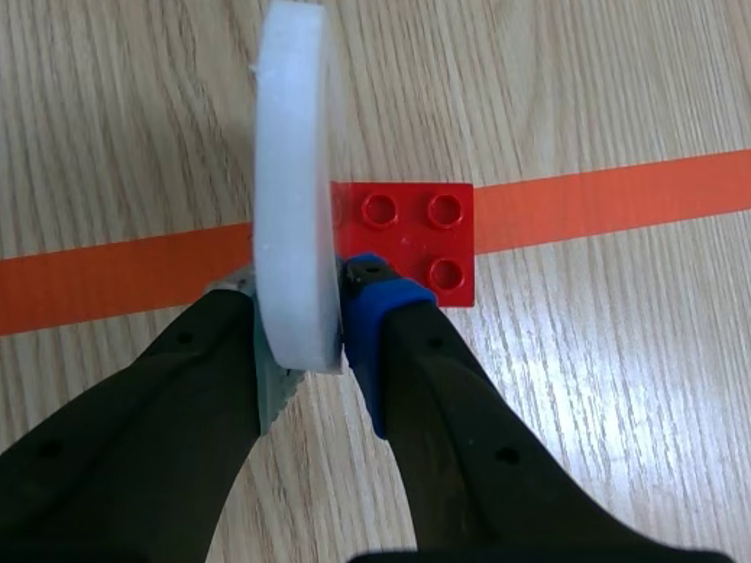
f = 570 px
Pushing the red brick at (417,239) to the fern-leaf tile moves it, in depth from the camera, closer
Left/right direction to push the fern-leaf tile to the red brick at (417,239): right.
